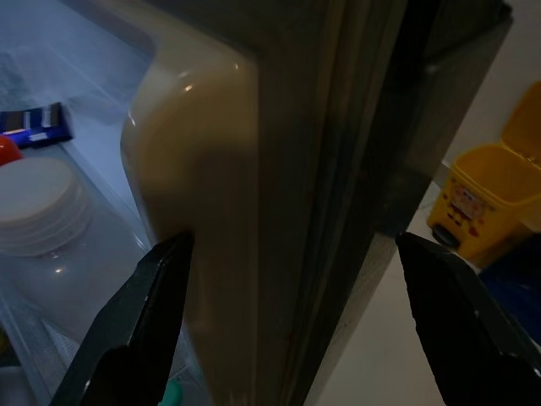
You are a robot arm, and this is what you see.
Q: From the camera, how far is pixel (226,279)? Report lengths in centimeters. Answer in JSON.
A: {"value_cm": 13.1}
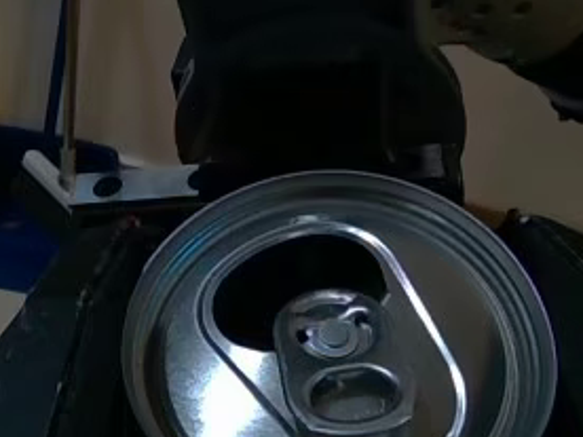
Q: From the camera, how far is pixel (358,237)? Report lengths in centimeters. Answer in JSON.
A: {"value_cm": 9.0}
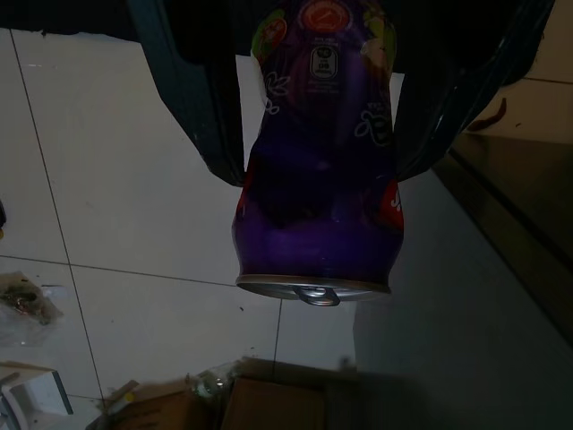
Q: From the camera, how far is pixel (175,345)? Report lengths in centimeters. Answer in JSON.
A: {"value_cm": 89.0}
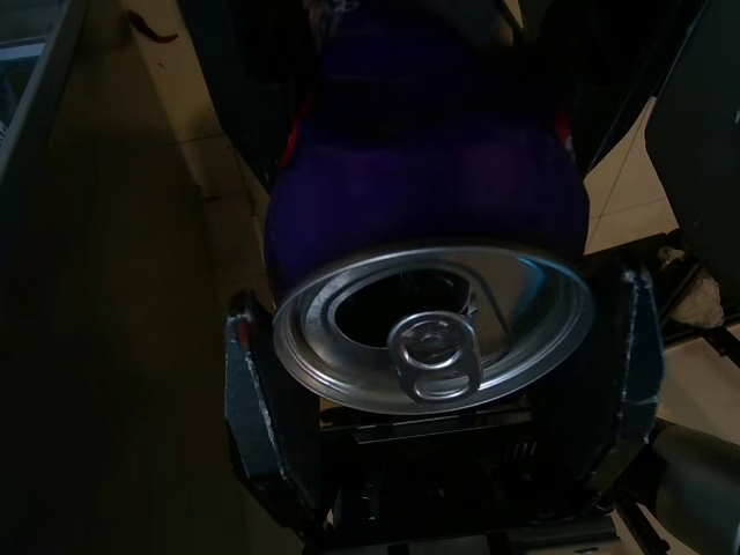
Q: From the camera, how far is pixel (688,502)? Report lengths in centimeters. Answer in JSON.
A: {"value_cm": 25.9}
